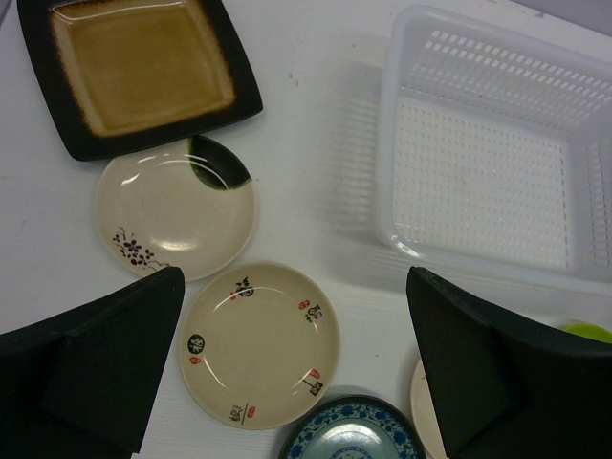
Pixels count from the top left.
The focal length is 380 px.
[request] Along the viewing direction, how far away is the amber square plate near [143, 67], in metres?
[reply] 0.386
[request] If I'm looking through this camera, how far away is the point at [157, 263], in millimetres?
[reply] 349
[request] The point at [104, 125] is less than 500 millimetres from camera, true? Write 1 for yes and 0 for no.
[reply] 1
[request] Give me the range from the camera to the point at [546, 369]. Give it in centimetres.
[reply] 6.2
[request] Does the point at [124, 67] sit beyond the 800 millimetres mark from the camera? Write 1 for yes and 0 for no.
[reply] 0
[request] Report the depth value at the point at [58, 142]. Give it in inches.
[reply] 14.1
